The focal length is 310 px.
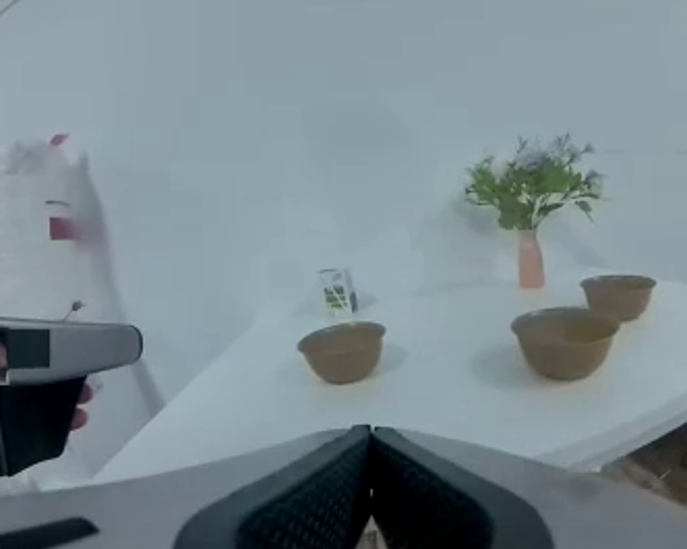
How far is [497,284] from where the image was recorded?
71.0 centimetres

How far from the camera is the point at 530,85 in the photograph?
69.7cm

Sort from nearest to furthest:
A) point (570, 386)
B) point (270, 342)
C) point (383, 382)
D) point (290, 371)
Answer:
1. point (570, 386)
2. point (383, 382)
3. point (290, 371)
4. point (270, 342)

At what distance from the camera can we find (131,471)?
0.25 meters

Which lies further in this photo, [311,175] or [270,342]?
[311,175]

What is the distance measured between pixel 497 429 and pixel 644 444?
150mm

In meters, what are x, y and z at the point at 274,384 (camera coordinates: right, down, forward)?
(-0.096, 0.149, 0.412)

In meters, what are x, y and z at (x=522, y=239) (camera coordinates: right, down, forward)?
(0.393, -0.080, 0.621)

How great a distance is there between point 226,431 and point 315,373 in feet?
0.48

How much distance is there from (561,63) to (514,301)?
2.446 ft

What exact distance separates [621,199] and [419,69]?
71.3 cm

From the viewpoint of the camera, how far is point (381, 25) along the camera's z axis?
27.39 inches

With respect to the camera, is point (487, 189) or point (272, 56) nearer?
point (487, 189)

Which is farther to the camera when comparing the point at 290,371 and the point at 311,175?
the point at 311,175

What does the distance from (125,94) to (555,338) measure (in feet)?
3.72

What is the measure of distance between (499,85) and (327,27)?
0.48m

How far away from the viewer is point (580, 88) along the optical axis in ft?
2.25

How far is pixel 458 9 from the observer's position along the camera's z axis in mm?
677

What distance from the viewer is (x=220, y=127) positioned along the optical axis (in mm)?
748

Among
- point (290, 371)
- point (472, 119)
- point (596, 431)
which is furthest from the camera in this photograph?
point (472, 119)

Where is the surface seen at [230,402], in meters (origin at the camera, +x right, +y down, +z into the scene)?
(-0.145, 0.162, 0.374)

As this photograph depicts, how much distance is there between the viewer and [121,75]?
734mm

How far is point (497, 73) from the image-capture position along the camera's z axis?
0.70 m
